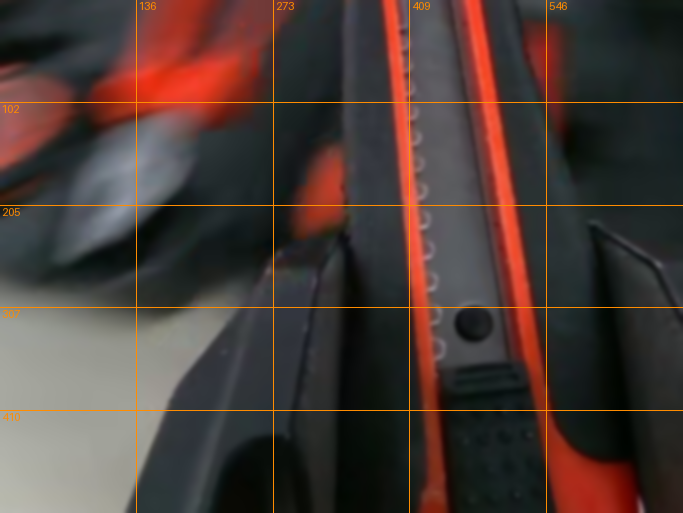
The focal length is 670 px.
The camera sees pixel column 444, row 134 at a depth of 9.5 cm.
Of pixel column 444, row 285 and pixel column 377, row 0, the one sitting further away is pixel column 377, row 0.
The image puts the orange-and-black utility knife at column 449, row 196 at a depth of 9.0 cm.
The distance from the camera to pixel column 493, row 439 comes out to 7.1 cm.
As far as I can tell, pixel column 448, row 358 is 7.9 cm from the camera.
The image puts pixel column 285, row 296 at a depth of 7.1 cm.
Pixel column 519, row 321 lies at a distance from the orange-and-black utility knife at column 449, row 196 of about 2.1 cm.
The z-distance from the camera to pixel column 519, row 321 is 7.8 cm.
